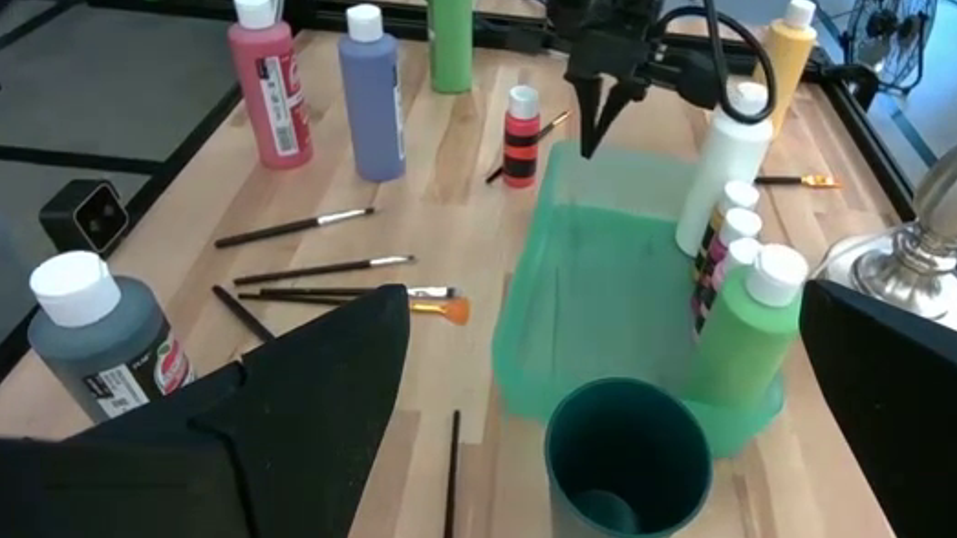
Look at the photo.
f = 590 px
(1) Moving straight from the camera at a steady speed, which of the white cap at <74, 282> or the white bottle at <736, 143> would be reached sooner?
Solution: The white cap.
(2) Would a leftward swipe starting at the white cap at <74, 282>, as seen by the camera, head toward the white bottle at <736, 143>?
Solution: No.
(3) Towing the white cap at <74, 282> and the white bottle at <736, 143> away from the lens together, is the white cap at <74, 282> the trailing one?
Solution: Yes.
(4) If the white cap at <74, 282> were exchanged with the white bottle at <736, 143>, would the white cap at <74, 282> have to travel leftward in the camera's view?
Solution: No.
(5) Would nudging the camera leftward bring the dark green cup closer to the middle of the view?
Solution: No.
